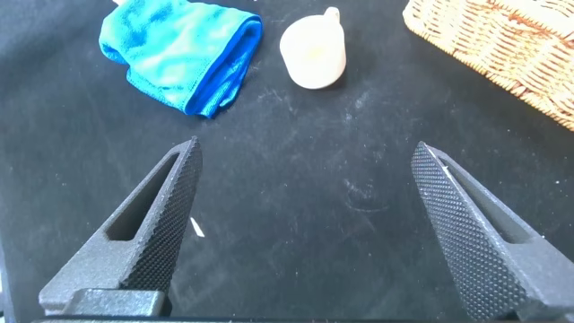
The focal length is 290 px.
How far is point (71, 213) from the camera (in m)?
0.30
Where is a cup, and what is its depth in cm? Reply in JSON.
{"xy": [311, 45], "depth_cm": 24.5}
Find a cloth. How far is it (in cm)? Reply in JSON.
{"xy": [184, 43], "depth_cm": 29.5}
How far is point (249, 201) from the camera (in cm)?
25.2
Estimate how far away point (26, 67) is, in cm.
40.9
